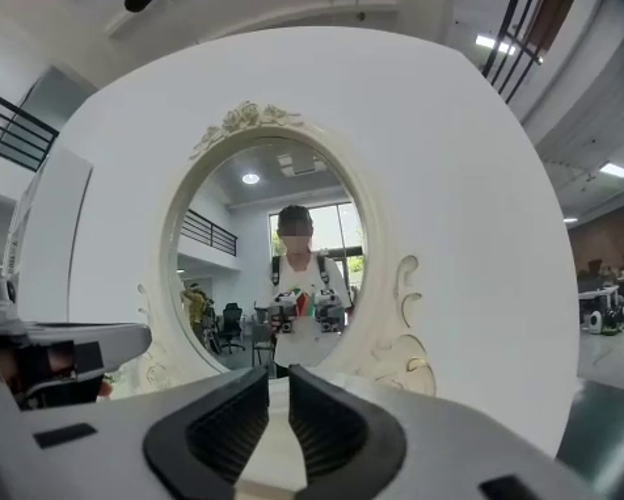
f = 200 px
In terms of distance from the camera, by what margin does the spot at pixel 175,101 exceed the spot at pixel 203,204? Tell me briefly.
By about 12.2 cm.

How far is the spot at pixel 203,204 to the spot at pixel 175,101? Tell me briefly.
Approximately 55.9 cm.

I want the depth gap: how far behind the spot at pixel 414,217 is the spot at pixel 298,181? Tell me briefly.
About 7.7 cm further away.

